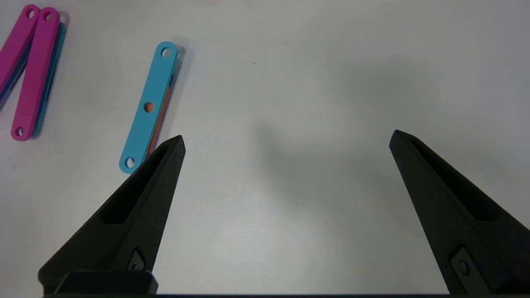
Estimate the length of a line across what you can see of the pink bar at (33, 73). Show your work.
Physical size ≈ 2.0 cm
Opposite edges: (25, 72), (46, 76)
Size in the image = √((46 - 25)² + (76 - 72)²) = 21 px
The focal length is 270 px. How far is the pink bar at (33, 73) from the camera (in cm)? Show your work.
Depth = focal length · physical size / size in the image = 270 · 2.0 / 21 = 25.7 cm
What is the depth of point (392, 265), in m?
0.201
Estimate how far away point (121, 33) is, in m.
0.253
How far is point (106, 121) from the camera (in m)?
0.247
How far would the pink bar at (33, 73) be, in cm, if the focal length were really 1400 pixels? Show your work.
Depth = focal length · physical size / size in the image = 1400 · 2.0 / 21 = 133.3 cm
